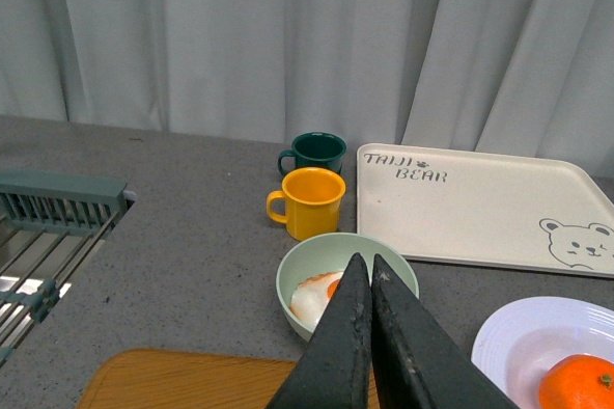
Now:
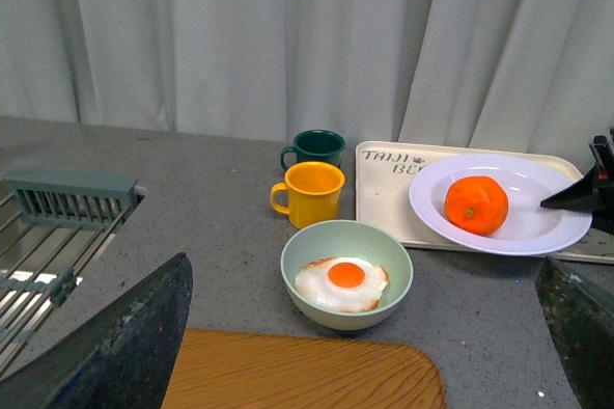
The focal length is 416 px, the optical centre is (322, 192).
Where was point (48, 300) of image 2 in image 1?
[28, 315]
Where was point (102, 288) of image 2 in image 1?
[85, 304]
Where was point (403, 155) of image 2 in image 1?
[407, 158]
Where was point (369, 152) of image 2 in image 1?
[371, 155]
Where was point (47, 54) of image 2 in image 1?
[33, 49]
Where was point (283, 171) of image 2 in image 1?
[281, 176]
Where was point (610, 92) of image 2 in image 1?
out of view
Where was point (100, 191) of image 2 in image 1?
[87, 196]
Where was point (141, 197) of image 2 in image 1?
[131, 202]
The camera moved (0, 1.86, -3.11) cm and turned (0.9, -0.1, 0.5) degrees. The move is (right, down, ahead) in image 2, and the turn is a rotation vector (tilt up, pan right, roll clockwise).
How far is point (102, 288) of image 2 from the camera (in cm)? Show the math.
Match in image 1: (85, 304)
Lens distortion: small
Without the rotation = (85, 304) rotated by (-0.9, 0.1, -0.5) degrees = (86, 313)
Parallax in y = 313 - 288 = 25 px
Pixels from centre = 313 - 192 = 121 px
Depth = (focal length × move down - pixels from centre × move ahead) / parallax = (416 × 1.86 - 121 × (-3.11)) / 25 = (773.76 - (-376.31)) / 25 = 1150.07 / 25 = 46.0 cm
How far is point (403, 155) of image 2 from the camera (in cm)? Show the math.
Match in image 1: (407, 158)
Lens distortion: small
Without the rotation = (407, 158) rotated by (-0.9, 0.1, -0.5) degrees = (407, 164)
Parallax in y = 164 - 155 = 9 px, too small to triangulate
Depth ≈ 72.6 cm
